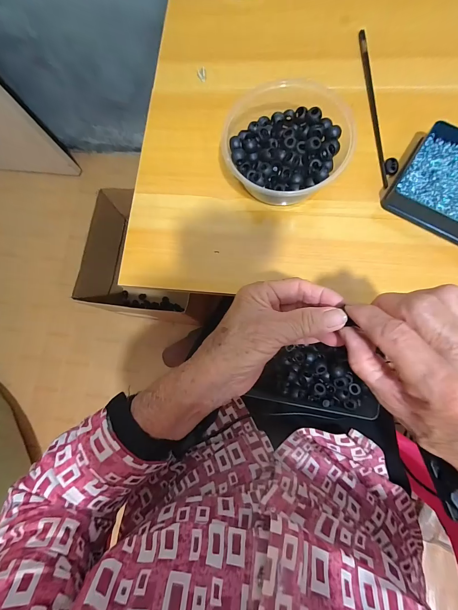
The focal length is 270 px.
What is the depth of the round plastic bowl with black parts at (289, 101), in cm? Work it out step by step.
Edges: (220, 143), (355, 143)
True span ~ 16.3 cm
Apparent span = 355 - 220 = 135 px
Distance = focal length * true span / apparent span = 270 * 16.3 / 135 = 32.6 cm
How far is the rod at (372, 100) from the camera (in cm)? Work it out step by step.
Edges: (361, 29), (385, 189)
True span ~ 21.2 cm
Apparent span = sqrt((385 - 361)**2 + (189 - 29)**2) = 162 px
Distance = focal length * true span / apparent span = 270 * 21.2 / 162 = 35.3 cm
